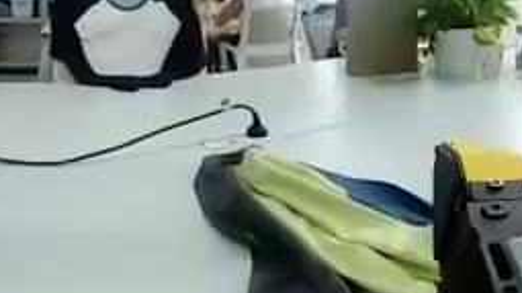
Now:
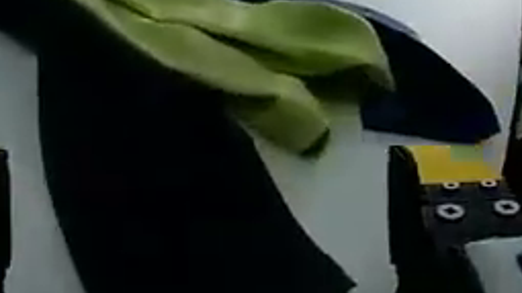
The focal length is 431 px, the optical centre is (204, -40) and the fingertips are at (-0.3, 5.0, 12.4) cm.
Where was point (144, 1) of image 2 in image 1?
[336, 224]
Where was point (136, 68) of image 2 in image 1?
[321, 274]
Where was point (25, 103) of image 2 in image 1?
[239, 292]
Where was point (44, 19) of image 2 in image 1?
[259, 234]
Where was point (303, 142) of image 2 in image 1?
out of view
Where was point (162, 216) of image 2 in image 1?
out of view
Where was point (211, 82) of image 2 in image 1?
[370, 287]
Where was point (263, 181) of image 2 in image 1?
out of view
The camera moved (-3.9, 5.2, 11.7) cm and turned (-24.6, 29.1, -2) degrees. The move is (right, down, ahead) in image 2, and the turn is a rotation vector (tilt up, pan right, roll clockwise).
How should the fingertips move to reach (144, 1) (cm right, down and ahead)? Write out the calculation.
Same point in image 1: (336, 224)
Lens distortion: too large to triangulate
Depth by eye ~ 30.1 cm
Right of the camera = (x - centre x) * depth / focal length = (144 - 204) * 30.1 / 431 = -4.2 cm
Down from the camera = (y - centre y) * depth / focal length = (1 - (-40)) * 30.1 / 431 = 2.9 cm
Offset = (right, down, depth) - fingertips = (-4.2, 2.9, 30.1) - (-0.3, 5.0, 12.4) = (-3.9, -2.1, 17.7) cm
Is that point where the fingertips would close? no
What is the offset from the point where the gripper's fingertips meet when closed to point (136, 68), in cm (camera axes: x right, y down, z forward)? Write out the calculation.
Same point in image 1: (321, 274)
Lens distortion: too large to triangulate
Depth by eye ~ 24.0 cm
Right of the camera ~ -3.9 cm
Down from the camera ~ 6.2 cm
Offset = (right, down, depth) - fingertips = (-3.9, 6.2, 24.0) - (-0.3, 5.0, 12.4) = (-3.6, 1.2, 11.6) cm
Is that point where the fingertips would close? no
